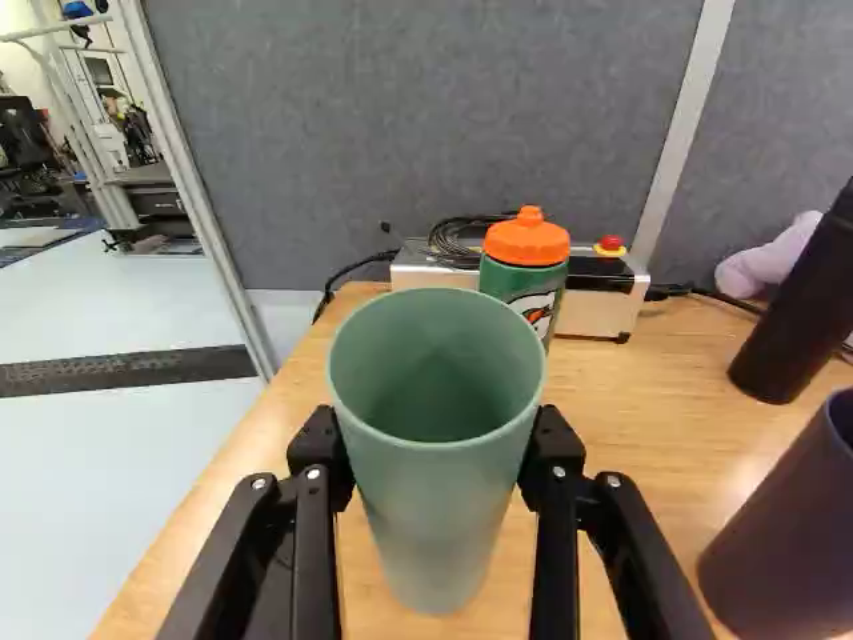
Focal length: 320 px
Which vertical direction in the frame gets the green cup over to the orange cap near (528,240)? Up
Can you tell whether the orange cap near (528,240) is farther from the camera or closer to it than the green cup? Farther
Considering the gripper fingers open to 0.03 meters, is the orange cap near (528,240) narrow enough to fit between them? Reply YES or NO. NO
